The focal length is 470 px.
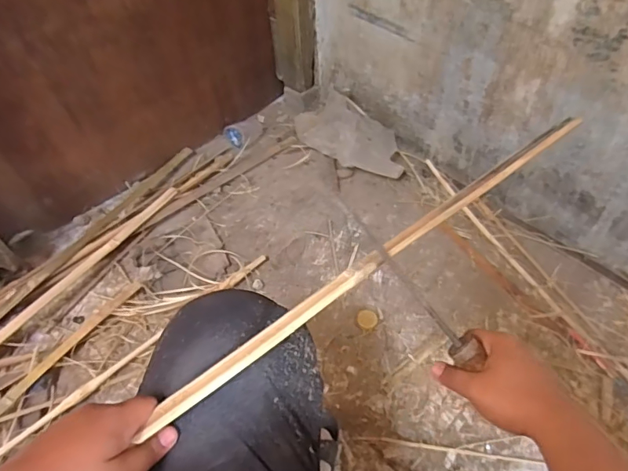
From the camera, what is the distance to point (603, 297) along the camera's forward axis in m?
0.911

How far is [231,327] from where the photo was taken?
447 mm

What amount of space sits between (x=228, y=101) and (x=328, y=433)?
33.88 inches

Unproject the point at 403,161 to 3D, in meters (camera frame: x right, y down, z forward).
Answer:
(0.226, -0.187, 1.182)

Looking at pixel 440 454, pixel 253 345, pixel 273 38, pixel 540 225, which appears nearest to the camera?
pixel 253 345

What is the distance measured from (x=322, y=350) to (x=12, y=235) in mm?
733

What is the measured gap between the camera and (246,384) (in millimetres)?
419

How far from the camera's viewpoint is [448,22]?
900 mm

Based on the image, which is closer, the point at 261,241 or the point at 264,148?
the point at 261,241

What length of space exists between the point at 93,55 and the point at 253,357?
0.806 metres

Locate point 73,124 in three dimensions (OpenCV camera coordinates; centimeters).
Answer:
(-50.4, -23.2, 98.2)

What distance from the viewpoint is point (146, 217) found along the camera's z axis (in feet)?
3.510

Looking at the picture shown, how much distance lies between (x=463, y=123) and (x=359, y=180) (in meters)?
0.273

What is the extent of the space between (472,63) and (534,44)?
5.01 inches

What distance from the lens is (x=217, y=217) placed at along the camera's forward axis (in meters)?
1.074

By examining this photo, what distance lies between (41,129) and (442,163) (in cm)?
87.7

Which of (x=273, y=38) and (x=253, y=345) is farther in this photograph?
(x=273, y=38)

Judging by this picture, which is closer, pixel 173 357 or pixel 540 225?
pixel 173 357

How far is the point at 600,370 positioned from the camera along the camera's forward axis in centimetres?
81.5

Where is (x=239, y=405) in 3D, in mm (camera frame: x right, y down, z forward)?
(-65, 148, 408)

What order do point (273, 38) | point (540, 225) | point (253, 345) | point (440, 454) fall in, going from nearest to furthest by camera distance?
point (253, 345) < point (440, 454) < point (540, 225) < point (273, 38)

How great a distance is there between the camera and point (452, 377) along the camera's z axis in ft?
1.451

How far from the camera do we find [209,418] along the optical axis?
395mm
